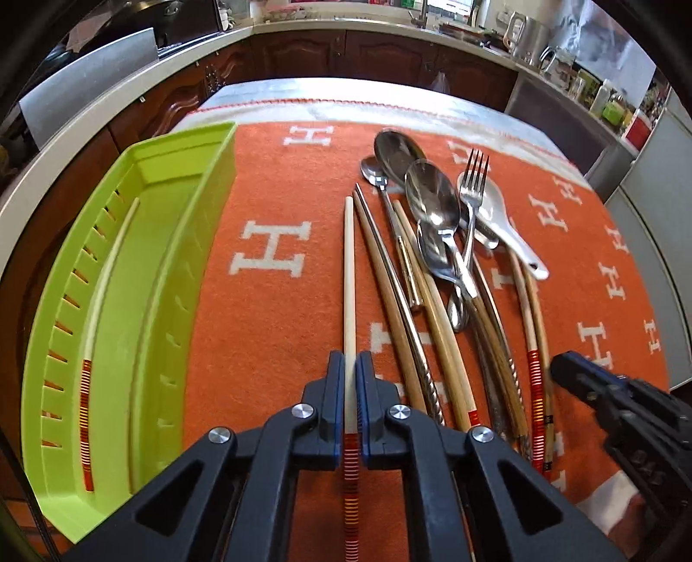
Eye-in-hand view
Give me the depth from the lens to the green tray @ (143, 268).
5.9 inches
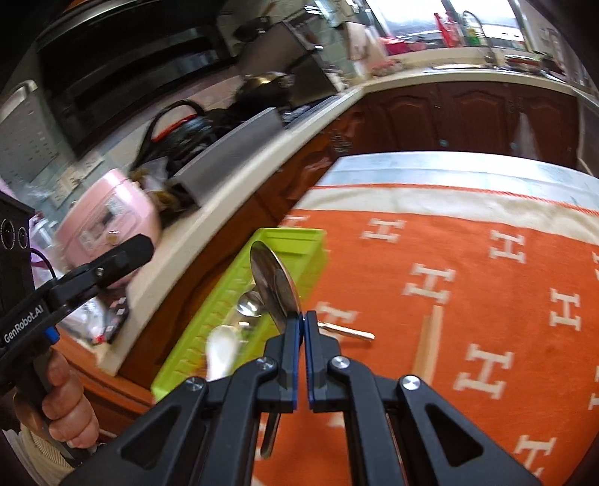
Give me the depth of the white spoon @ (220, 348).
10.5 inches
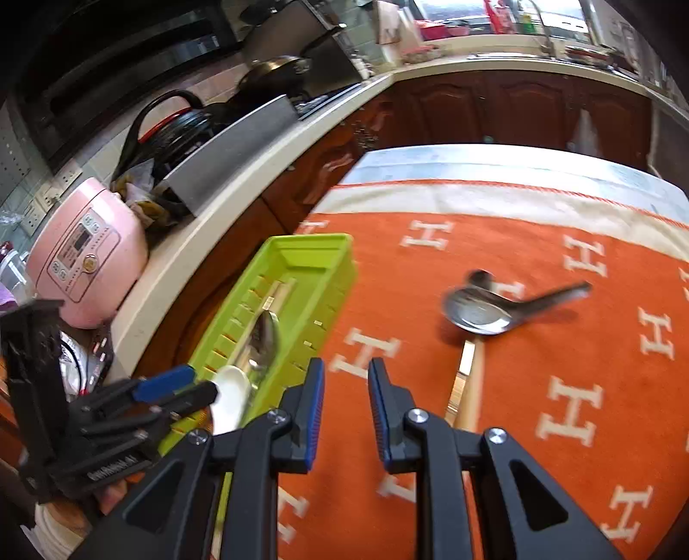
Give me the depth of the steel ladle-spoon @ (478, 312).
7.2 inches
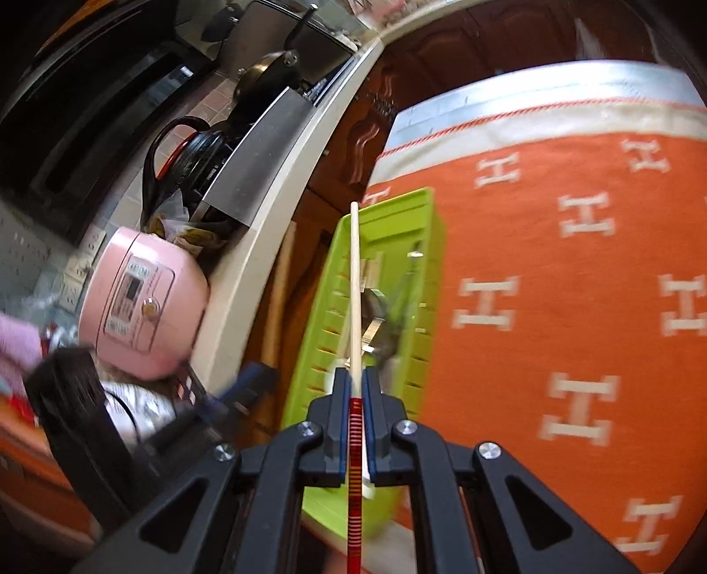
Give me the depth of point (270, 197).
14.9 inches
